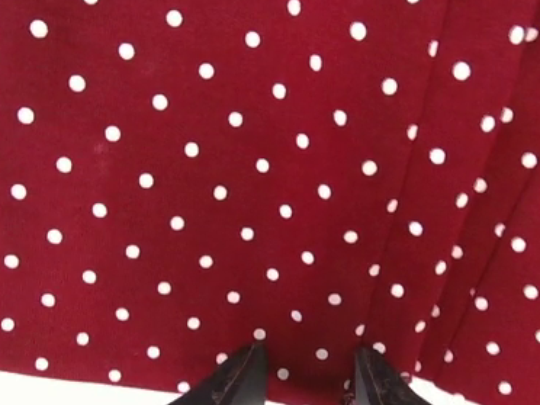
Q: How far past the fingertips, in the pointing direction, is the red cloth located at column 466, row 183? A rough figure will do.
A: 1 in
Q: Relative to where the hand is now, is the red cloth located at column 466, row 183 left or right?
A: right
